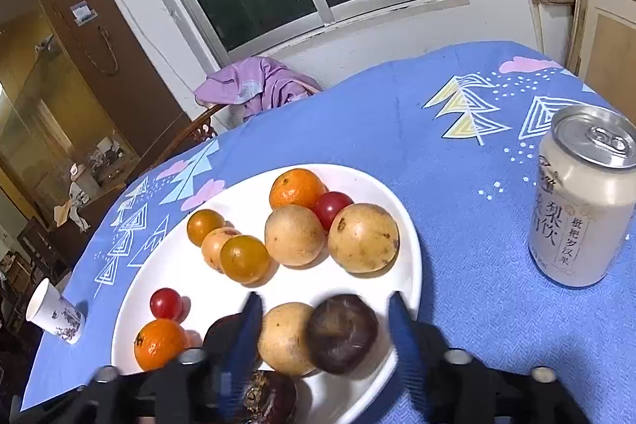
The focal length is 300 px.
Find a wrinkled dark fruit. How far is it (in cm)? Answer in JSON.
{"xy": [342, 327], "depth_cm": 13.3}
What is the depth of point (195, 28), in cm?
112.2
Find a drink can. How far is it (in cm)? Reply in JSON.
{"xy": [577, 207], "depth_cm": 10.1}
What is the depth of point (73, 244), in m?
1.258
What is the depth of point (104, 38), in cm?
83.7
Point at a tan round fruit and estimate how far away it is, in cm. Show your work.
Pixel: (364, 234)
Endpoints: (328, 238), (398, 238)
Apparent size = 398 - 328 = 70 px
Physical size: about 4.4 cm
Depth = focal length * physical size / apparent size = 300 * 4.4 / 70 = 18.9 cm
